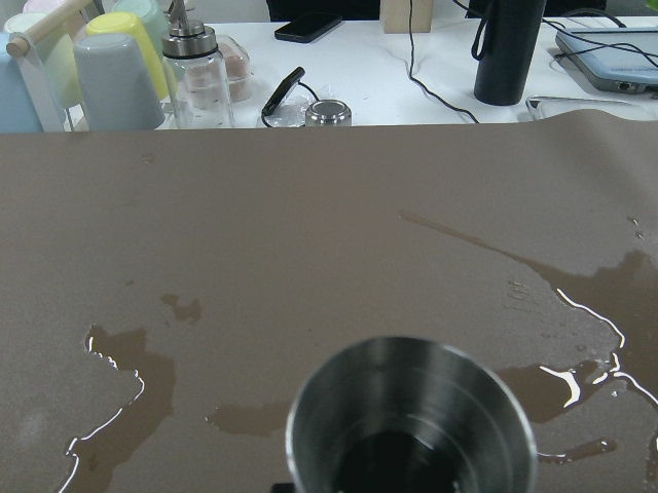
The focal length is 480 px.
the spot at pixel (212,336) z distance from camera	25.8 cm.
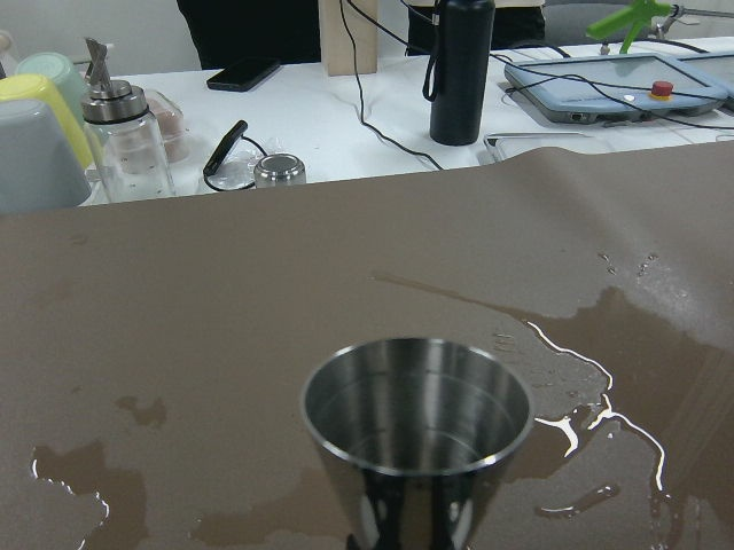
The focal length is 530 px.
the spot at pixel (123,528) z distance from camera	21.9 cm.
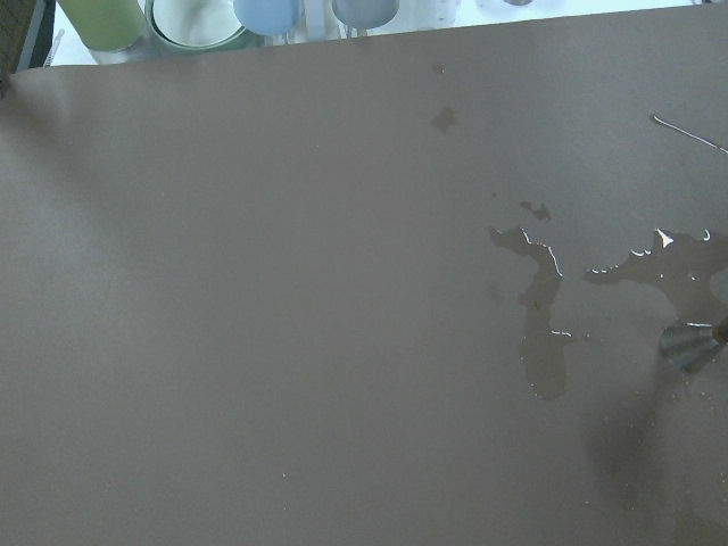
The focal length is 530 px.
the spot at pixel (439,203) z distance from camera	49.0 cm.
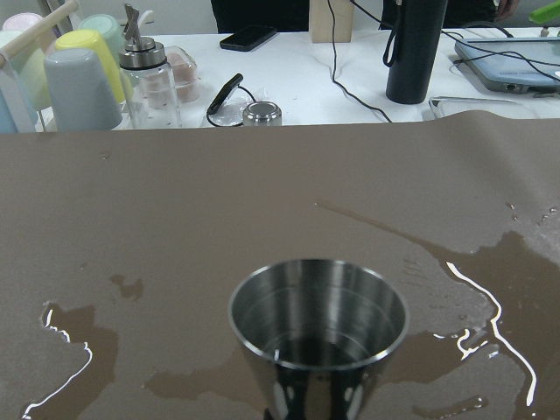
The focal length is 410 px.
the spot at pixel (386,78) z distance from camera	80.3 cm.
